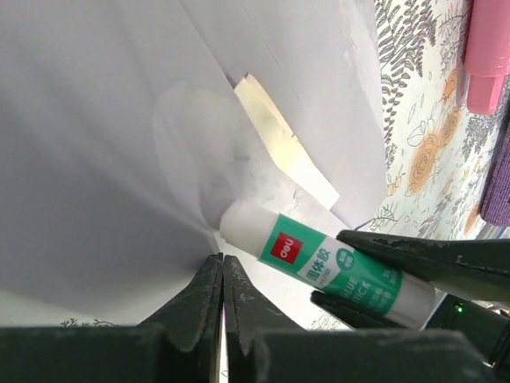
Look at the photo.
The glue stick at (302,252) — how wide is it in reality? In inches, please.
0.7 in
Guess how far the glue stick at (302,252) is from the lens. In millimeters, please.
133 mm
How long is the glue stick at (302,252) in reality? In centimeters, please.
7.8 cm
